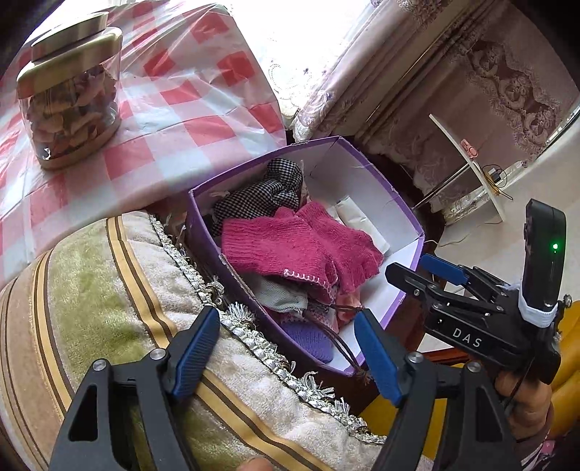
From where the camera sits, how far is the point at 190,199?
19.4cm

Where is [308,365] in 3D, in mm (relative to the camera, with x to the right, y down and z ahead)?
(21, 106, 186)

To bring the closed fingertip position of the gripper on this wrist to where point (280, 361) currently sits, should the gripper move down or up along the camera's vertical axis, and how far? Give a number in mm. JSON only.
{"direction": "down", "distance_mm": 30}

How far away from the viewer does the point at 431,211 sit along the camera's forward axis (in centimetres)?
155.9

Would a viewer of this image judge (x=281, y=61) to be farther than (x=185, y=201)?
Yes

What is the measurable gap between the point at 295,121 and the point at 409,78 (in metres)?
0.879

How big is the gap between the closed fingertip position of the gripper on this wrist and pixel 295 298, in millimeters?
95

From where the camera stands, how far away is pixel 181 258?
15.0cm

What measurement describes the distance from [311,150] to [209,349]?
0.335 metres

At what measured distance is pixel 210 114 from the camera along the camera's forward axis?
0.266 metres

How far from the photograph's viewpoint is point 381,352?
0.077m

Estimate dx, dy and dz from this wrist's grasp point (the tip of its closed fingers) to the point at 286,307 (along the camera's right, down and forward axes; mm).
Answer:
(0, 24, 89)

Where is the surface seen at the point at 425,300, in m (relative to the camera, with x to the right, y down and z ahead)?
(0.096, 0.035, 0.129)

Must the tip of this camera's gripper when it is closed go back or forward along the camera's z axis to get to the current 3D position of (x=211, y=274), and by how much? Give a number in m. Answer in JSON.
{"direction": "forward", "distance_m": 0.061}

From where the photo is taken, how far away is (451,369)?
0.060 meters

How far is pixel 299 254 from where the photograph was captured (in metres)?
0.230

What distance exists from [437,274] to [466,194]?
68.18 inches

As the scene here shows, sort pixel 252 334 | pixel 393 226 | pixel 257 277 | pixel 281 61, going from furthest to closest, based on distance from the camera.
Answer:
pixel 281 61
pixel 393 226
pixel 257 277
pixel 252 334

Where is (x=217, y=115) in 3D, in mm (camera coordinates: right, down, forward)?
(-99, -195, 271)

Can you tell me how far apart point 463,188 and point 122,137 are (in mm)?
1948

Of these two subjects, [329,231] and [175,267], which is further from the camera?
[329,231]

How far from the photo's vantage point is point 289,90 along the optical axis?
40.18 inches

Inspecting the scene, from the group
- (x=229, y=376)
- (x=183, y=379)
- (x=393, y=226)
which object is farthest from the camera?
(x=393, y=226)

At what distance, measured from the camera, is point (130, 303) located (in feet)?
0.297

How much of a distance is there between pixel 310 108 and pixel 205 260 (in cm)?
113.7

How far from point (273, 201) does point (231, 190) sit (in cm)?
5.6

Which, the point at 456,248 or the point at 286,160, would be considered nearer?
the point at 286,160
